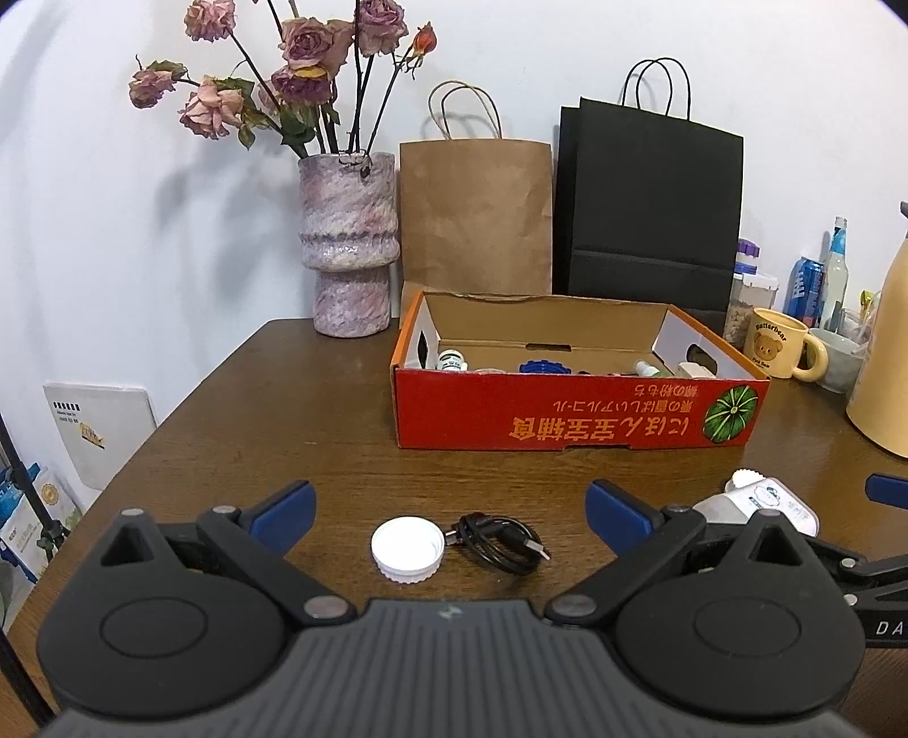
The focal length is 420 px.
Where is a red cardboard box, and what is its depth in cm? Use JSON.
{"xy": [572, 414], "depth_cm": 31.5}
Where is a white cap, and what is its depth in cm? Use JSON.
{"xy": [407, 550], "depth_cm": 22.2}
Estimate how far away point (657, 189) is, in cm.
46.4
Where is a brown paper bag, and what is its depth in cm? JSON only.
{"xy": [475, 216], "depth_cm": 53.1}
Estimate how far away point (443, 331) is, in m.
0.529
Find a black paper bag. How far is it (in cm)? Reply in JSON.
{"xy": [647, 209], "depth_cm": 47.6}
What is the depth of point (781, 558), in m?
0.069
